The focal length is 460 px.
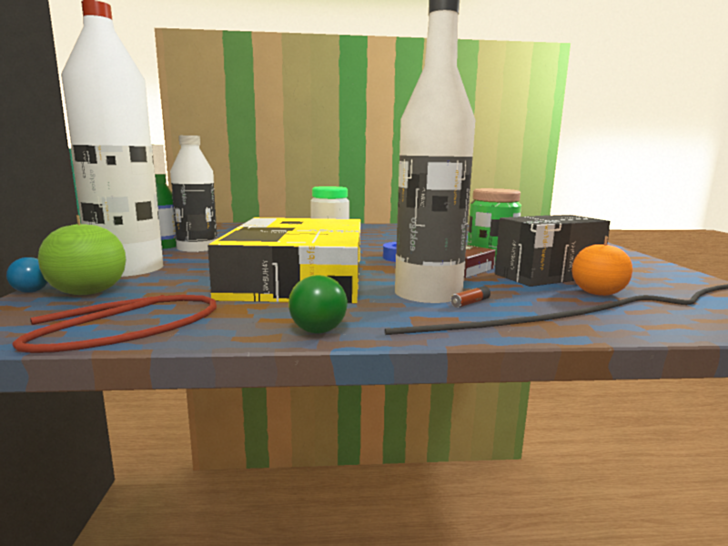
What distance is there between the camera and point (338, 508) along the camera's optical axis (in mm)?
1078

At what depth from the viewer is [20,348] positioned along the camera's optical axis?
0.350 meters

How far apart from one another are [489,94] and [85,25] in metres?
0.777

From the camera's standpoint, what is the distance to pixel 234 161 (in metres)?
1.011

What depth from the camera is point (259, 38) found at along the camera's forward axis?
95.3 cm

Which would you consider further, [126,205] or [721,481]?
[721,481]

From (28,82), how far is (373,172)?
666mm

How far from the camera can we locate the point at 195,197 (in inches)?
27.31

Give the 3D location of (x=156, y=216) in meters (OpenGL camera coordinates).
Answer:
(-0.266, 0.073, -0.595)

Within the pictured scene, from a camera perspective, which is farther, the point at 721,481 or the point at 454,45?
the point at 721,481

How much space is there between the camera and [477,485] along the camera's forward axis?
116.0cm

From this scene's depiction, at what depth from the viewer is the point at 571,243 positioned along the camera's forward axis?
1.849ft

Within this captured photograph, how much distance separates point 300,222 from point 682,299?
45.4cm

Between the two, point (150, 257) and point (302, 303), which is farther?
point (150, 257)

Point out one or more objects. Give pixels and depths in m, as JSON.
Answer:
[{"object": "bottle", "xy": [435, 169], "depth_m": 0.453}, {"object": "ball", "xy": [25, 275], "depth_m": 0.479}]

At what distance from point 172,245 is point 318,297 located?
0.453 m

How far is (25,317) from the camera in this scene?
426mm

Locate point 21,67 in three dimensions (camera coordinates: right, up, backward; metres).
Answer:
(-0.597, 0.358, -0.806)
